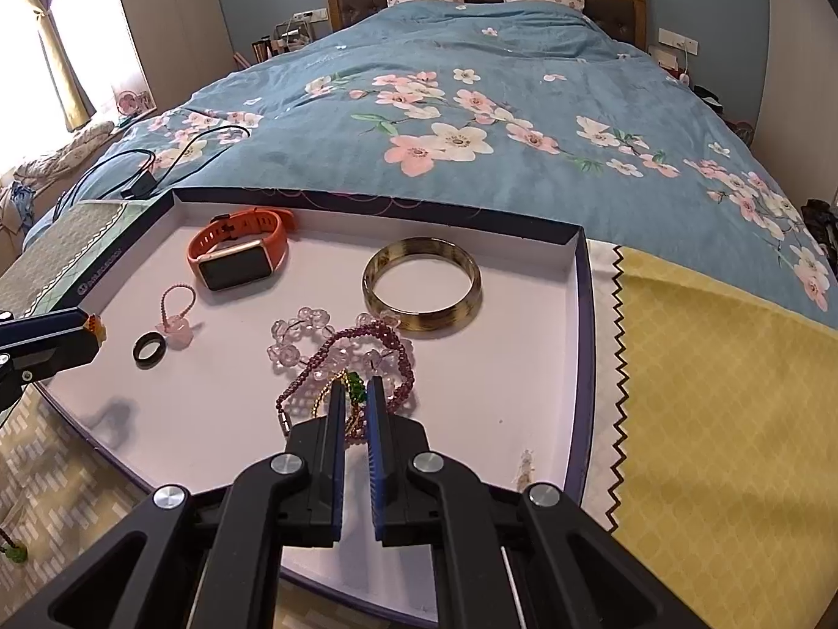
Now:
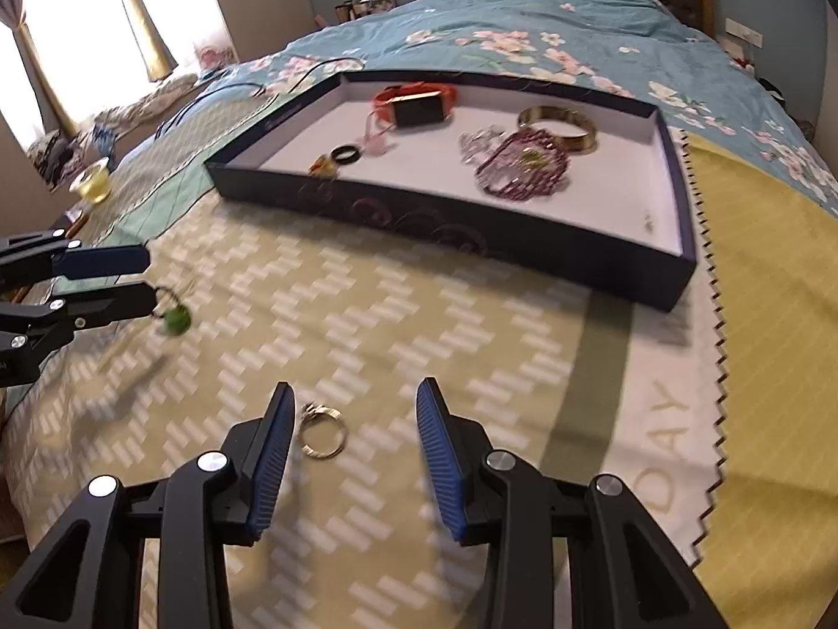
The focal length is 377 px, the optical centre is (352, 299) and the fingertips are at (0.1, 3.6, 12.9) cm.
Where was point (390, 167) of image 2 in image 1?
[191, 374]
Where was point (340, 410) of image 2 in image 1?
out of view
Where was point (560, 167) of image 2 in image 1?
[405, 381]
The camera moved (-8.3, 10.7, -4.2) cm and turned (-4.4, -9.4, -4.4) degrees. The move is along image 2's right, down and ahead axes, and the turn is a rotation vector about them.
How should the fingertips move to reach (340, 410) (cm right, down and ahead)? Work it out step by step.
In image 1: out of view, so can't triangulate
Depth ≈ 13.8 cm
Right of the camera = (x − centre x) × depth / focal length = (340 − 352) × 13.8 / 377 = -0.4 cm
Down from the camera = (y − centre y) × depth / focal length = (410 − 299) × 13.8 / 377 = 4.1 cm
Offset = (right, down, depth) − fingertips = (-0.4, 4.1, 13.8) − (0.1, 3.6, 12.9) = (-0.5, 0.5, 0.9) cm
Would the fingertips close on that exact spot? maybe
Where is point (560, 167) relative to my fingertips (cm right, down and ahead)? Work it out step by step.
In image 1: (405, 381)
Lens distortion: too large to triangulate
Depth ≈ 18.6 cm
Right of the camera ≈ 12.2 cm
Down from the camera ≈ -7.7 cm
Offset = (right, down, depth) − fingertips = (12.2, -7.7, 18.6) − (0.1, 3.6, 12.9) = (12.1, -11.3, 5.7) cm
Would the fingertips close on that exact spot? no
